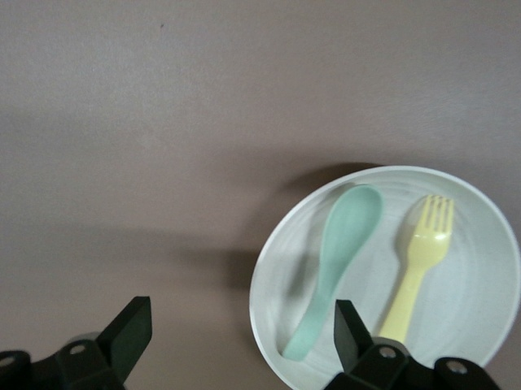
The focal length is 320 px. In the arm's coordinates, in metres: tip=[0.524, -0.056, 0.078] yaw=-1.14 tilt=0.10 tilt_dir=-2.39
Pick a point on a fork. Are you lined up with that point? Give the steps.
Fork: at (419, 259)
Where the gripper would land: (246, 259)
Error right in the picture ≈ 0.130 m
Error up in the picture ≈ 0.000 m
Picture right, in the arm's axes = (cos(yaw), sin(yaw)) = (cos(-1.14), sin(-1.14)) = (0.418, -0.909)
Picture up, in the arm's axes = (-sin(yaw), cos(yaw)) = (0.909, 0.418)
Move = error right × picture right + error up × picture up = 0.130 × (0.418, -0.909) + 0.000 × (0.909, 0.418) = (0.054, -0.118) m
Target = tip + move = (0.524, -0.056) + (0.054, -0.118) = (0.578, -0.174) m
Length of the move = √(0.054² + (-0.118)²) = 0.130 m
Lined up (within 0.02 m)? 0.130 ≥ 0.02, so no
